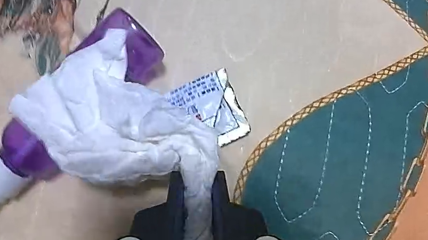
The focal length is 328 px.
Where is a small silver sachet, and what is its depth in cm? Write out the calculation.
Position in the image: (218, 103)
Endpoints: (192, 80), (223, 145)
Apparent size = sqrt((223 - 192)^2 + (145 - 80)^2) = 72 px
Real size: about 3.4 cm
Distance = focal length * real size / apparent size = 328 * 3.4 / 72 = 15.5 cm
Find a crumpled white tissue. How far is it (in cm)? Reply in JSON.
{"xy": [117, 119], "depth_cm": 11.8}
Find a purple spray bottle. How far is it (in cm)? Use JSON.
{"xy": [132, 44], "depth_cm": 13.2}
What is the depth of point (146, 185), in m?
0.142
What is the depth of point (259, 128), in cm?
14.2
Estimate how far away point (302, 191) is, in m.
0.131
